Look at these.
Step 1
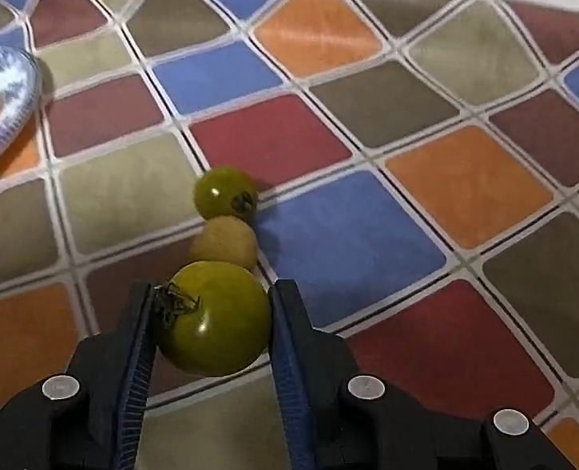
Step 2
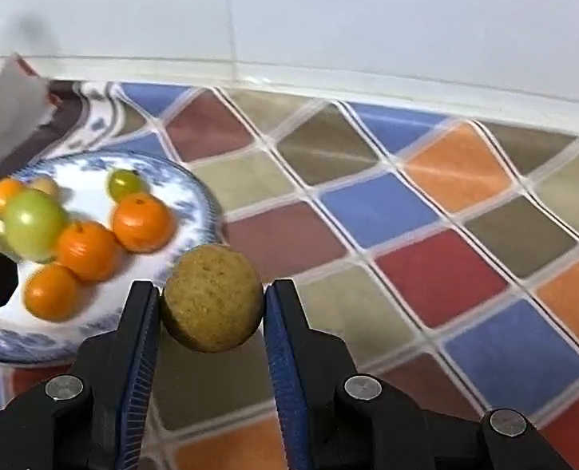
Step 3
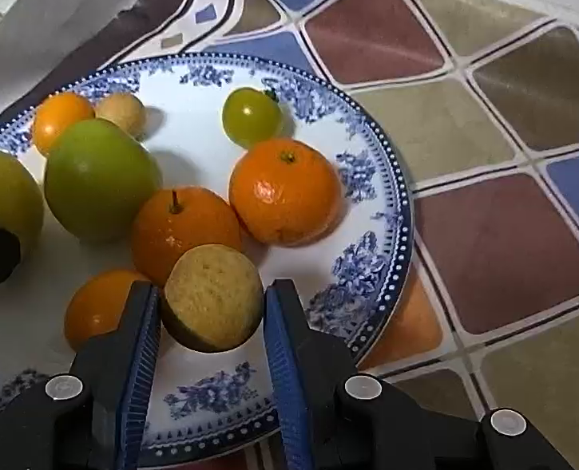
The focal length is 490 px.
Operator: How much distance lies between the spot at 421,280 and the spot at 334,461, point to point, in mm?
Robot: Best guess: 119 millimeters.
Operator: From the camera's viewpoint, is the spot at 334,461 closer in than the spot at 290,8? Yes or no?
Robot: yes
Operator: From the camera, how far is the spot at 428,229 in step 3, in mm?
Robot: Approximately 197 millimeters.
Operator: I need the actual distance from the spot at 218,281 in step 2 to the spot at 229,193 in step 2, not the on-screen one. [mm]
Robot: I'd say 259 millimeters.
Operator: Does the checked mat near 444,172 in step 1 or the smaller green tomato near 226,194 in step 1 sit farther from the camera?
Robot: The checked mat is the farther one.
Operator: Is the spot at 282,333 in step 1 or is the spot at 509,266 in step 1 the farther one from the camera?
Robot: I'd go with the spot at 509,266 in step 1.
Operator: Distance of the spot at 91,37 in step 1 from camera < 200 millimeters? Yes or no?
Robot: no
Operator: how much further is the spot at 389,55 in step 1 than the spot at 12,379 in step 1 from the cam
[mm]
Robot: It's 133 millimeters deeper.
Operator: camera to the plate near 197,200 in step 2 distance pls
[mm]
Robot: Close to 344 millimeters.
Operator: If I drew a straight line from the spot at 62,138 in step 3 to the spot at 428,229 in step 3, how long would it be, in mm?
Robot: 152 millimeters
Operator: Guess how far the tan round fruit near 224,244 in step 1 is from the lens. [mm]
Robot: I'd say 186 millimeters.
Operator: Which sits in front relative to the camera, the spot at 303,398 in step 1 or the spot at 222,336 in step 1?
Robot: the spot at 303,398 in step 1
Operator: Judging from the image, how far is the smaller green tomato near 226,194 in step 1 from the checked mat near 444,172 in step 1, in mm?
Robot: It comes to 111 millimeters.
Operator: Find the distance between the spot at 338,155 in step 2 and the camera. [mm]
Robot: About 392 millimeters.
